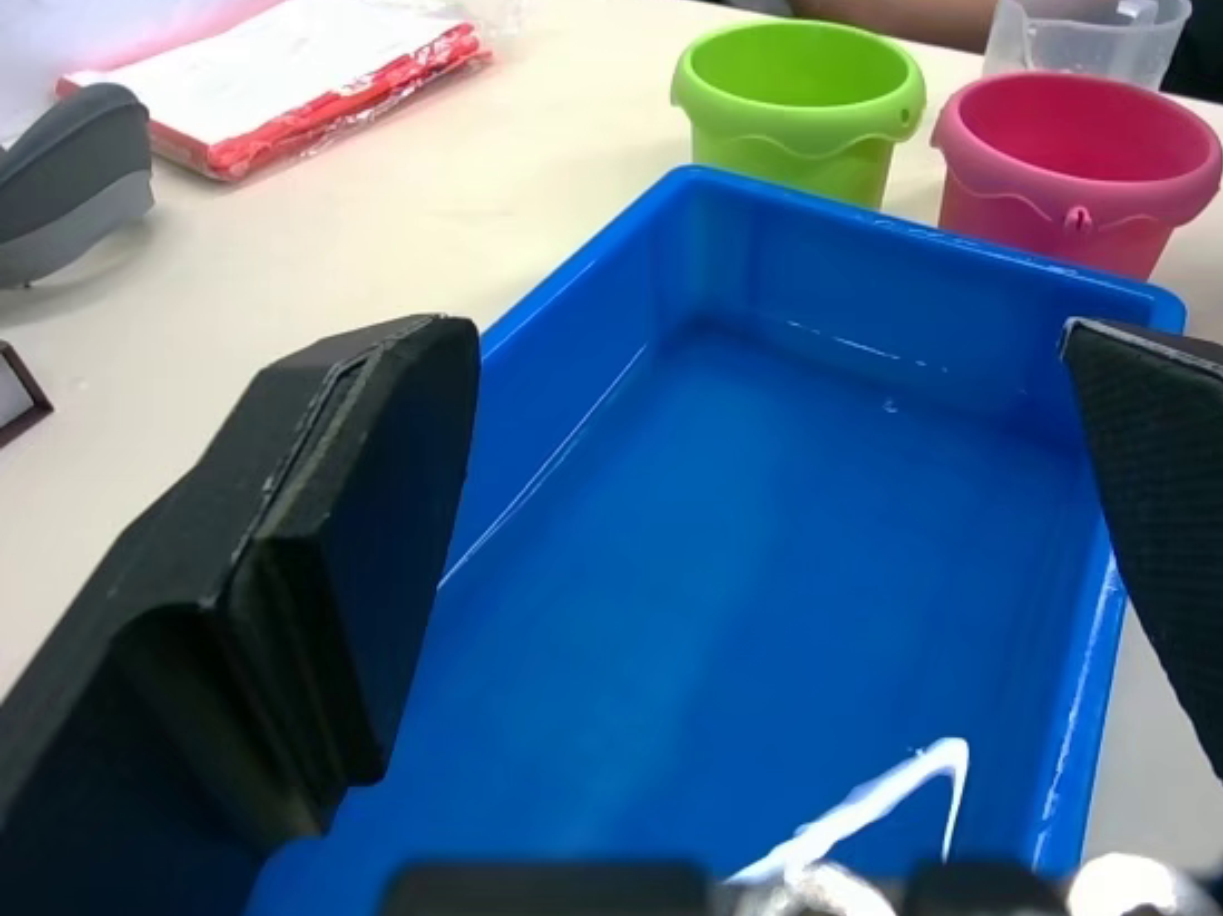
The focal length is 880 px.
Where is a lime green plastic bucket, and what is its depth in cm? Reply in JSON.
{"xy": [789, 72], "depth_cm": 44.5}
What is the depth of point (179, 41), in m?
0.607
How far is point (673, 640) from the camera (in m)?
0.267
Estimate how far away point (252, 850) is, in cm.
6.3
